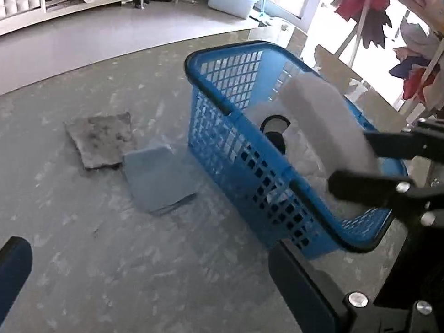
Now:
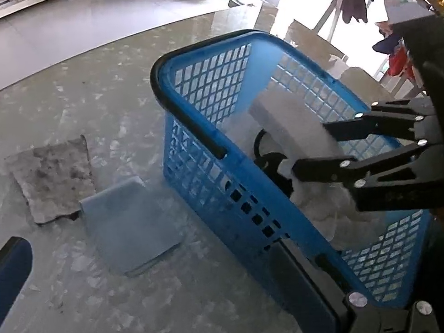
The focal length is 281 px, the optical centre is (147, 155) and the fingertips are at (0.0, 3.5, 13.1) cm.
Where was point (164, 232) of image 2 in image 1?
[184, 185]
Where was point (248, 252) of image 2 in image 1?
[250, 211]
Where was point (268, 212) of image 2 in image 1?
[267, 165]
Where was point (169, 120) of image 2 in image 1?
[195, 106]
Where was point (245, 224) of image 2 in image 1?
[249, 179]
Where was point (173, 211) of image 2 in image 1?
[193, 173]
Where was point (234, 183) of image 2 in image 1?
[244, 145]
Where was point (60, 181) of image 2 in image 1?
[107, 141]
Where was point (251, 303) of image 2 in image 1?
[249, 252]
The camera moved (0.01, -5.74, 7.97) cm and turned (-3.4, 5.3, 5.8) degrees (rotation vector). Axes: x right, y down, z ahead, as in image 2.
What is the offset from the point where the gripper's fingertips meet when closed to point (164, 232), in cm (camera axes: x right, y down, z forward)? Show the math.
Same point in image 1: (184, 185)
Lens distortion: small
Without the rotation = (184, 185) rotated by (3.4, -5.3, -5.8) degrees = (160, 166)
Parallax in y = 166 − 232 = -66 px
Pixels from centre = 166 − 155 = 11 px
Depth = (focal length × move down − pixels from centre × move ahead) ÷ parallax = (281 × (-5.74) − 11 × 7.97) ÷ (-66) = (-1612.94 − 87.67) ÷ (-66) = -1700.61 ÷ (-66) = 25.8 cm
Right of the camera = (x − centre x) × depth ÷ focal length = (164 − 147) × 25.8 ÷ 281 = 1.6 cm
Down from the camera = (y − centre y) × depth ÷ focal length = (232 − 155) × 25.8 ÷ 281 = 7.1 cm
Offset = (right, down, depth) − fingertips = (1.6, 7.1, 25.8) − (0.0, 3.5, 13.1) = (1.6, 3.6, 12.7) cm
Is that point where the fingertips would close? no
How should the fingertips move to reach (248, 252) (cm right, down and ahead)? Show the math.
Same point in image 1: (250, 211)
Lens distortion: too large to triangulate
Depth ≈ 21.6 cm
Right of the camera ≈ 8.6 cm
Down from the camera ≈ 8.1 cm
Offset = (right, down, depth) − fingertips = (8.6, 8.1, 21.6) − (0.0, 3.5, 13.1) = (8.6, 4.6, 8.5) cm
Is that point where the fingertips would close? no
